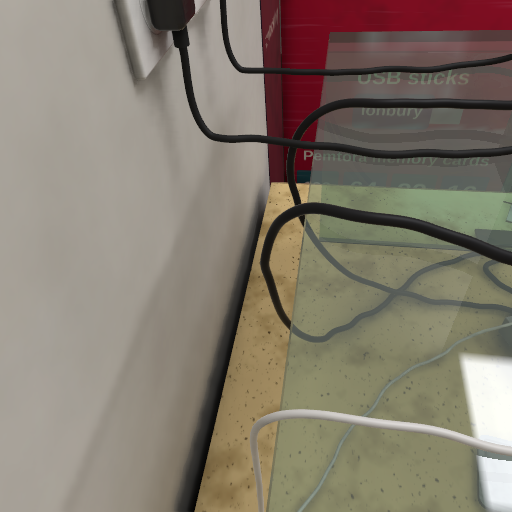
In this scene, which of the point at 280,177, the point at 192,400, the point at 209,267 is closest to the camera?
the point at 192,400

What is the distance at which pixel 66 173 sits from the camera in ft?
0.756

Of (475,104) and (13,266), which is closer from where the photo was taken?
(13,266)

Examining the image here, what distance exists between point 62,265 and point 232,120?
403 millimetres

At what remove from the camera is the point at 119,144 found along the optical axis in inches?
11.21

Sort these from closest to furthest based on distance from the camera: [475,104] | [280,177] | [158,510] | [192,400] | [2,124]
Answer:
[2,124] < [475,104] < [158,510] < [192,400] < [280,177]

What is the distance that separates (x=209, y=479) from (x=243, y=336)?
0.185 meters

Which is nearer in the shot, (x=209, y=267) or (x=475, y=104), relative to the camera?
(x=475, y=104)

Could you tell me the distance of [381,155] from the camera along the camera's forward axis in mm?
330

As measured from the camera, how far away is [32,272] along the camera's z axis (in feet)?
0.687

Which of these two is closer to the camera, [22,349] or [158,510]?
[22,349]

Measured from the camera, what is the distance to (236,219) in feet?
2.140

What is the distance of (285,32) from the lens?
94.7cm

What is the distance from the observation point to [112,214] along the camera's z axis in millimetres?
282

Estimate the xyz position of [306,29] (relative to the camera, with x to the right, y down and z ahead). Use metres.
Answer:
(0.106, -0.477, 0.936)

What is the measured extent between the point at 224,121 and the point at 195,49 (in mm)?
130

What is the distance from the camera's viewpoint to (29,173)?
7.98 inches

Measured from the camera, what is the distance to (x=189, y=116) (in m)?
0.415

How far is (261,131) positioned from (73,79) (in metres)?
0.608

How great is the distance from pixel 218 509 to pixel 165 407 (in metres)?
0.138

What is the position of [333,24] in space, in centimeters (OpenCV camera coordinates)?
(16.1, -48.0, 92.0)

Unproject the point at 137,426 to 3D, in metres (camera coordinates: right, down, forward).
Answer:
(-0.092, 0.132, 0.345)

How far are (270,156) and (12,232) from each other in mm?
779
